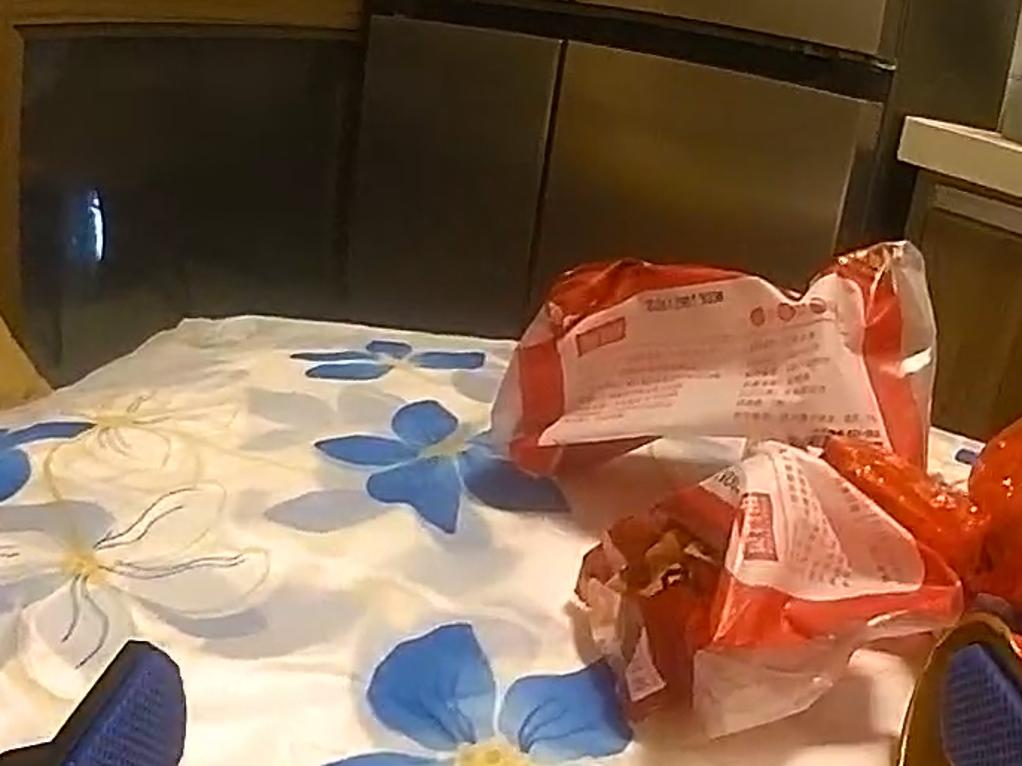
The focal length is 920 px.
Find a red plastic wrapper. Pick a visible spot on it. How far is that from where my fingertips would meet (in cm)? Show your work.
Where the fingertips would meet: at (560, 640), depth ~ 13.1 cm
Red plastic wrapper: at (638, 350), depth ~ 31.7 cm
Ahead = object depth - fingertip depth = 31.7 - 13.1 = 18.6 cm
Right of the fingertips ~ 2.7 cm
Down from the fingertips ~ -5.2 cm
Distance = sqrt(ahead**2 + right**2 + down**2) = sqrt(18.6**2 + 2.7**2 + (-5.2)**2) = 19.5 cm
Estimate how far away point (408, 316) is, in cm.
123.2
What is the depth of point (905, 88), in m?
0.891
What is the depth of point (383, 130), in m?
1.194
